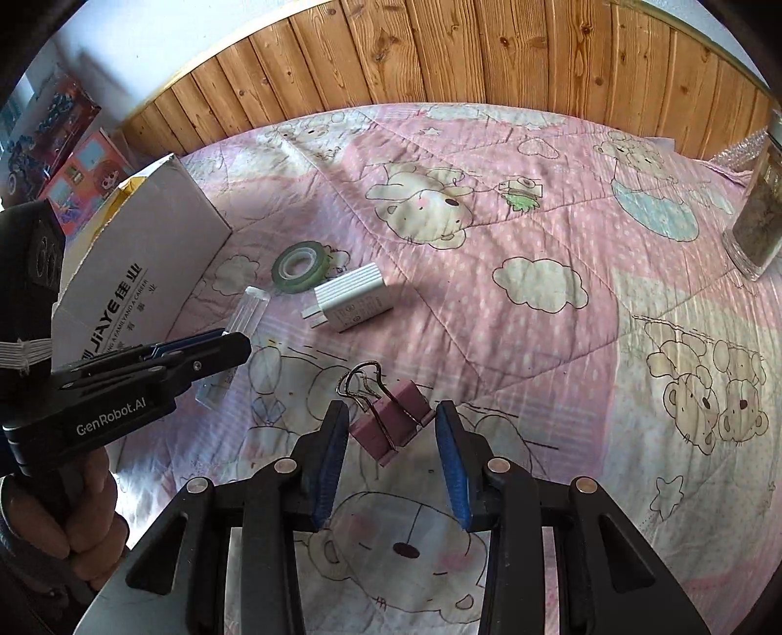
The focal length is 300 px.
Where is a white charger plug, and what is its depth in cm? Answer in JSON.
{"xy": [355, 303], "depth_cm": 18.1}
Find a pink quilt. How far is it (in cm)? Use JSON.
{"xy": [489, 313], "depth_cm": 18.0}
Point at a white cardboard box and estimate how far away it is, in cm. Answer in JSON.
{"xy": [142, 264], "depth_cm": 19.6}
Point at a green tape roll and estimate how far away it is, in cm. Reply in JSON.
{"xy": [301, 266], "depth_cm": 23.0}
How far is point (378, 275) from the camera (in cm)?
17.8
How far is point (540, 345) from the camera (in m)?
0.163
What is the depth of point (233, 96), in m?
0.393
